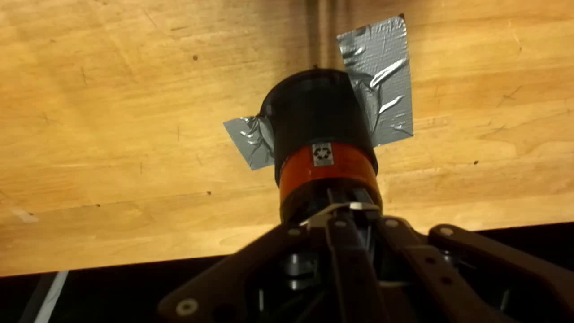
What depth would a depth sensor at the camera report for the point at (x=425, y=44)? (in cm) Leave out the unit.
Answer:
25.2
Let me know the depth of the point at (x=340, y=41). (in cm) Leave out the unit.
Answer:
24.8
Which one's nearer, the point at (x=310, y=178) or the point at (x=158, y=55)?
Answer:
point at (x=310, y=178)
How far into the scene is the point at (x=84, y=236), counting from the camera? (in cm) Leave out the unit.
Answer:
44.5
